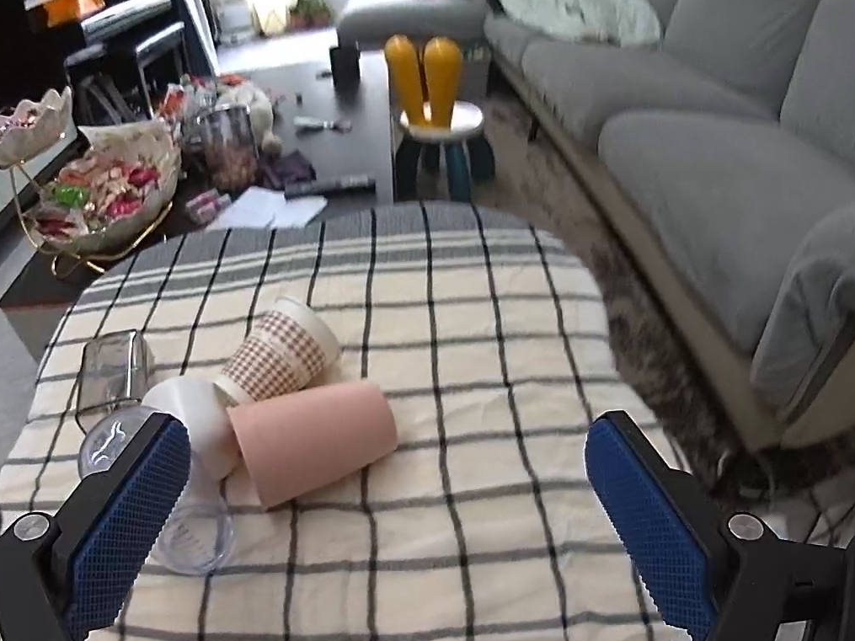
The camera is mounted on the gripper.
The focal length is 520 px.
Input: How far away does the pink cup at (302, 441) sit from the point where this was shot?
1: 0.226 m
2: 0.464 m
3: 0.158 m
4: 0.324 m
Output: 4
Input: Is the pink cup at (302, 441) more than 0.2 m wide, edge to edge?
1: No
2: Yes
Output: 1
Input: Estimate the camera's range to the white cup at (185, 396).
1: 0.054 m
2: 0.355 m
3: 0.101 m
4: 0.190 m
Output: 2
